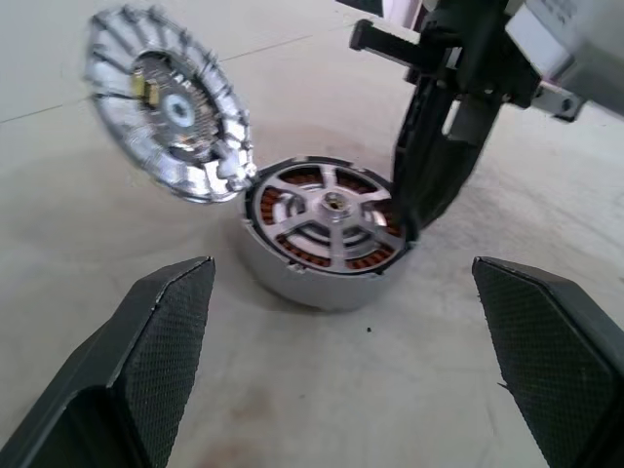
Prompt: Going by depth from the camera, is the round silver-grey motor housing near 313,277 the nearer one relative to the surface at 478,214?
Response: yes

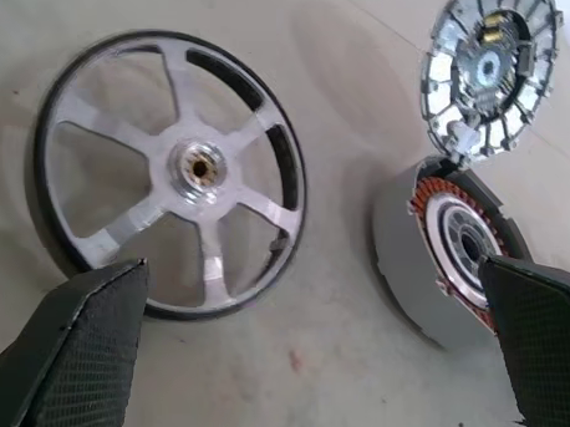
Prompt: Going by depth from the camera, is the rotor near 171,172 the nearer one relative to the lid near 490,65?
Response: yes

